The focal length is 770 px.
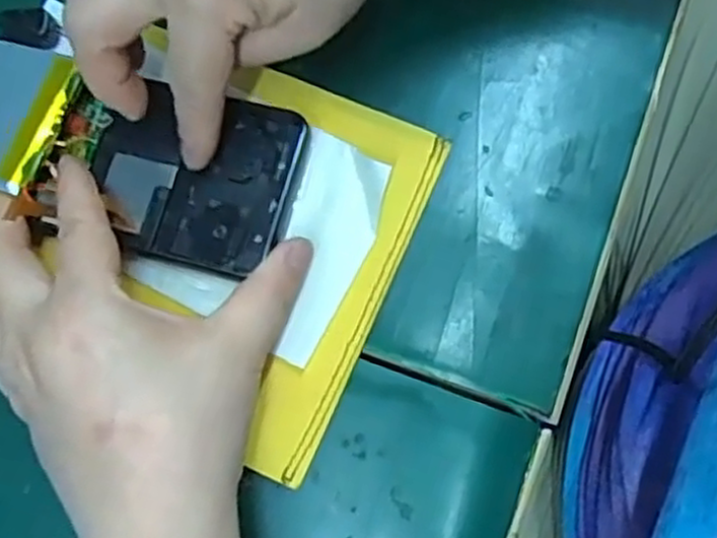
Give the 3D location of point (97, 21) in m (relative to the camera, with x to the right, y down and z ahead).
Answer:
(-0.089, -0.085, 0.264)

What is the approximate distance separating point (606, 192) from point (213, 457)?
0.188 m

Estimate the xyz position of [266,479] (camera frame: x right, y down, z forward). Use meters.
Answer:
(-0.035, 0.081, 0.293)

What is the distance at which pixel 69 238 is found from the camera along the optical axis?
0.883 feet

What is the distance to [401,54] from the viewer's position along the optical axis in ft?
1.091

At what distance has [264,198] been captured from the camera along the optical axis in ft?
1.023

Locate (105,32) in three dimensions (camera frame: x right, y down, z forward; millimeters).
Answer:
(-88, -82, 267)

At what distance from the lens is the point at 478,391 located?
302 mm

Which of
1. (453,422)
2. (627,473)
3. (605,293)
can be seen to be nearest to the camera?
(453,422)

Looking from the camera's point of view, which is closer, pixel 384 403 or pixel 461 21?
pixel 384 403

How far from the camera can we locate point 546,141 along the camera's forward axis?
1.056 feet

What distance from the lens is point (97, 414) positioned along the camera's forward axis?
0.798ft

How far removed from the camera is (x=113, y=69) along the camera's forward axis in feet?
0.926

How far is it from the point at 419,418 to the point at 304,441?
1.78 inches

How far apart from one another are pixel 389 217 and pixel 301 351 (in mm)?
65

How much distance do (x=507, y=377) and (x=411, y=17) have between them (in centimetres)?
16.0

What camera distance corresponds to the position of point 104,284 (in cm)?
25.9

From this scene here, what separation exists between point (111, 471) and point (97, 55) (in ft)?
0.476

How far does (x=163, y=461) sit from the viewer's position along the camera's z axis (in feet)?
0.791

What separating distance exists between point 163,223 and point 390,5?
13.6cm

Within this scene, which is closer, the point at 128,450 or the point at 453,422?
the point at 128,450

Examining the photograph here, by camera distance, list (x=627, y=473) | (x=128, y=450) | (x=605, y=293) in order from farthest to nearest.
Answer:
(x=605, y=293), (x=627, y=473), (x=128, y=450)
